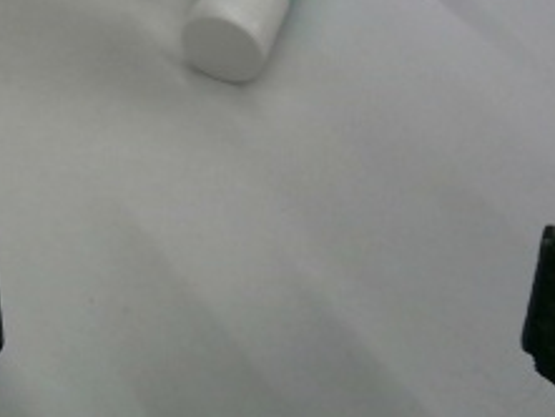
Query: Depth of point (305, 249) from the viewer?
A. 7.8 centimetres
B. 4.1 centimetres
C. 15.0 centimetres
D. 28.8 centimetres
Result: C. 15.0 centimetres
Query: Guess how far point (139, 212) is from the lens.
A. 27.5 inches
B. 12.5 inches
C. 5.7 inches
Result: C. 5.7 inches
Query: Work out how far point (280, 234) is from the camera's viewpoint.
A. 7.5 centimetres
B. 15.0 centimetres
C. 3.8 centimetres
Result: B. 15.0 centimetres
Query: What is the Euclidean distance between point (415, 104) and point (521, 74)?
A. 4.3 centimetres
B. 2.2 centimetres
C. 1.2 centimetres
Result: A. 4.3 centimetres
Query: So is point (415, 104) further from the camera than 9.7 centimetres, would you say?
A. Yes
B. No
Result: A. Yes
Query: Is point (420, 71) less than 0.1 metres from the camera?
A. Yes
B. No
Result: B. No
